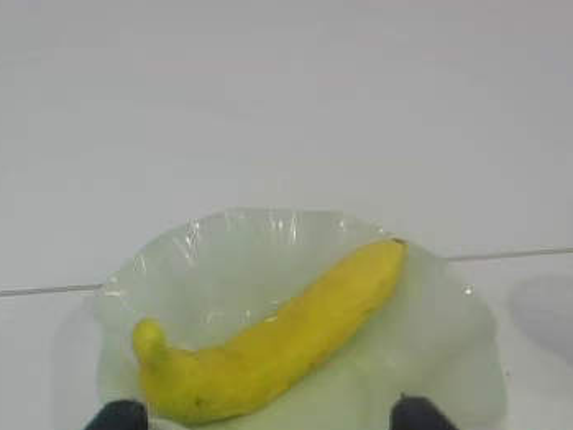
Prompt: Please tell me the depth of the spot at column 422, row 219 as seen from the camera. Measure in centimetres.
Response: around 62.3 cm

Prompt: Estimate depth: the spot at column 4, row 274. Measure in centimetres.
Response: around 52.7 cm

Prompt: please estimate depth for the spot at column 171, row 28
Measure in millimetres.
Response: around 875 mm

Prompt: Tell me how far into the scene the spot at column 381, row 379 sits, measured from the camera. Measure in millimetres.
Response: around 471 mm

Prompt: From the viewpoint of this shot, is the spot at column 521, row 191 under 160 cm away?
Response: yes

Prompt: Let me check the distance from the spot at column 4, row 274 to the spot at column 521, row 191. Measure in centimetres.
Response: around 40.7 cm

